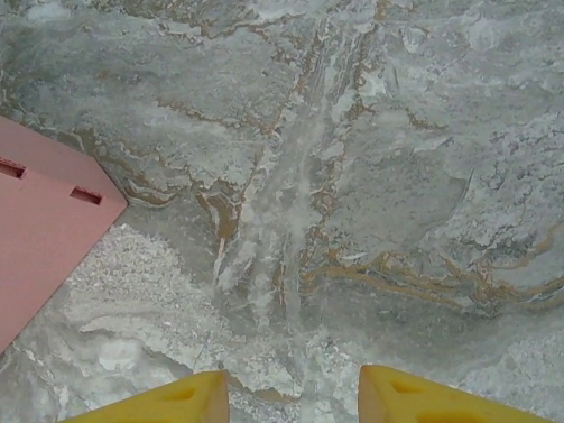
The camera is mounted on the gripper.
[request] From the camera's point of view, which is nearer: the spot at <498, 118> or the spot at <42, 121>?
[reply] the spot at <498, 118>
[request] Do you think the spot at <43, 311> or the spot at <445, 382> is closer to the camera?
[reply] the spot at <445, 382>
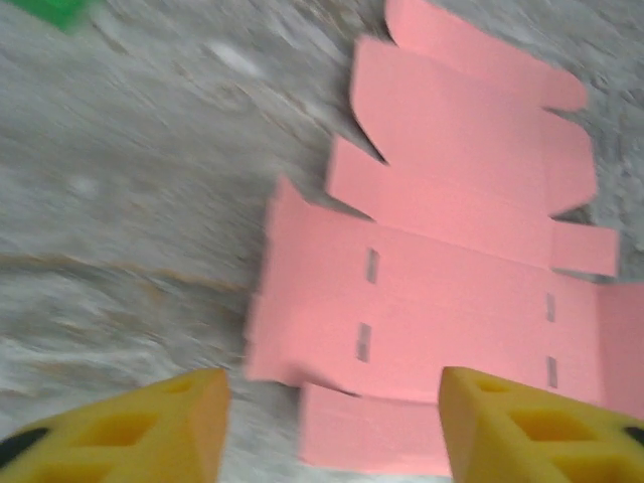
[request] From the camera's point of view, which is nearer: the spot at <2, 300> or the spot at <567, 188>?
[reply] the spot at <2, 300>
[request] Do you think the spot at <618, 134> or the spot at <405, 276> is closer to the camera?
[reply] the spot at <405, 276>
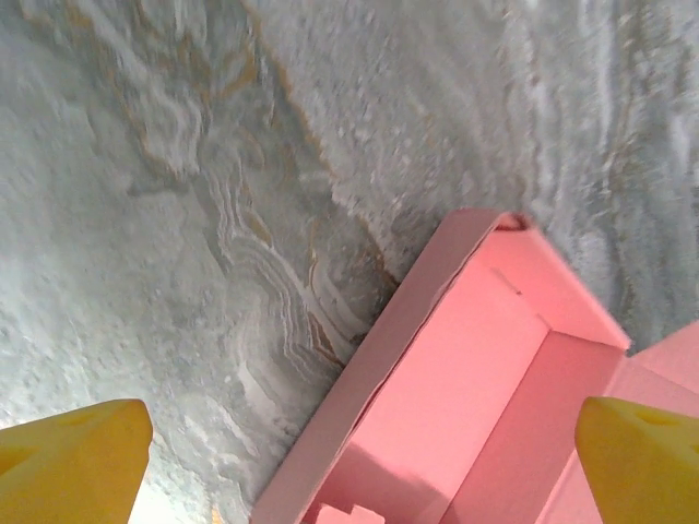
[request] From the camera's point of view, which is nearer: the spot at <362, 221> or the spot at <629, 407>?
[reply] the spot at <629, 407>
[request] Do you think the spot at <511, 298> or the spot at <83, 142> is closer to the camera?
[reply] the spot at <83, 142>
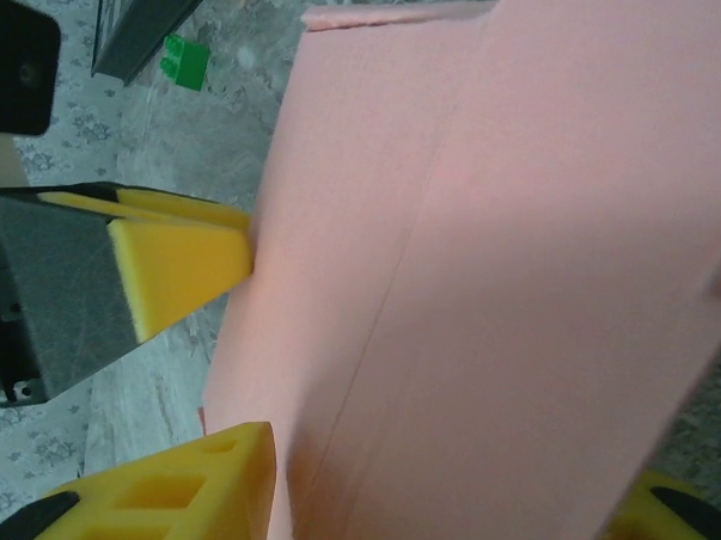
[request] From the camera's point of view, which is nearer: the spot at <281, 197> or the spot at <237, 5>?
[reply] the spot at <281, 197>
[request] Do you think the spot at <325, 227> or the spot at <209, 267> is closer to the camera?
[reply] the spot at <325, 227>
